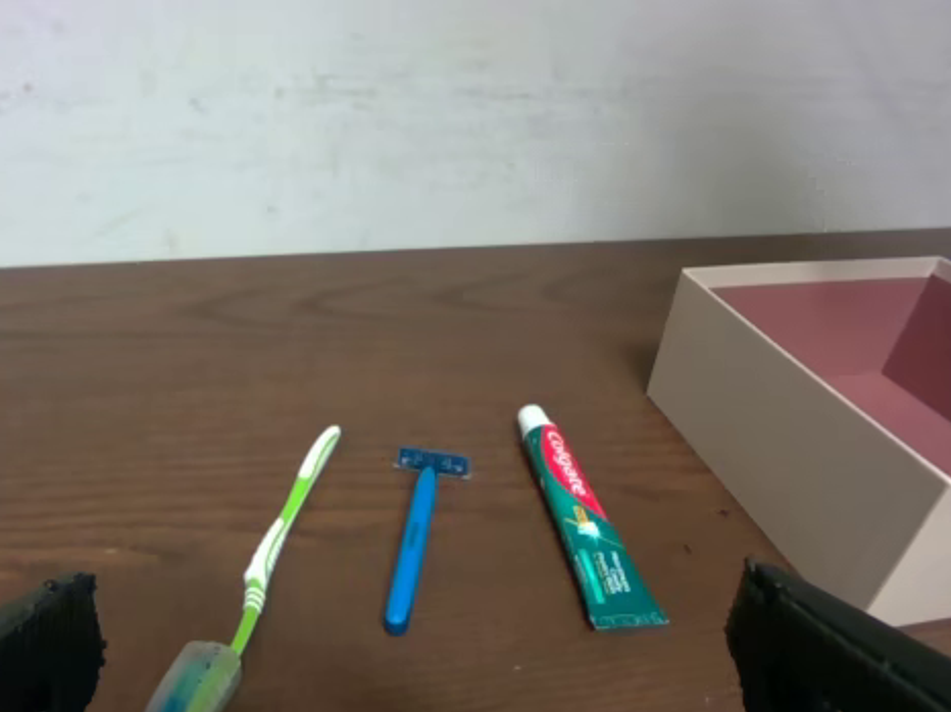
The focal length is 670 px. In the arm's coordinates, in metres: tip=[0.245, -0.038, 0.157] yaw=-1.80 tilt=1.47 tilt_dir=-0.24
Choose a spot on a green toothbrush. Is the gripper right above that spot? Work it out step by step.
Green toothbrush: at (201, 680)
Spot straight below the gripper: below the picture
Gap right in the picture ≈ -0.066 m
Gap up in the picture ≈ 0.085 m
Picture right, in the arm's axes = (cos(yaw), sin(yaw)) = (cos(-1.80), sin(-1.80)) = (-0.227, -0.974)
Picture up, in the arm's axes = (-sin(yaw), cos(yaw)) = (0.974, -0.227)
Move = gap right × picture right + gap up × picture up = -0.066 × (-0.227, -0.974) + 0.085 × (0.974, -0.227) = (0.098, 0.045) m
Target = tip + move = (0.245, -0.038) + (0.098, 0.045) = (0.343, 0.007) m
Distance to move = √(0.098² + 0.045²) = 0.108 m
Lined up (within 0.02 m)? 0.108 ≥ 0.02, so no
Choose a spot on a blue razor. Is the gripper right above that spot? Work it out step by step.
Blue razor: at (431, 462)
Spot straight below the gripper: below the picture
Gap right in the picture ≈ 0.026 m
Gap up in the picture ≈ 0.221 m
Picture right, in the arm's axes = (cos(yaw), sin(yaw)) = (cos(-1.80), sin(-1.80)) = (-0.227, -0.974)
Picture up, in the arm's axes = (-sin(yaw), cos(yaw)) = (0.974, -0.227)
Move = gap right × picture right + gap up × picture up = 0.026 × (-0.227, -0.974) + 0.221 × (0.974, -0.227) = (0.209, -0.075) m
Target = tip + move = (0.245, -0.038) + (0.209, -0.075) = (0.454, -0.113) m
Distance to move = √(0.209² + (-0.075)²) = 0.222 m
Lined up (within 0.02 m)? 0.222 ≥ 0.02, so no
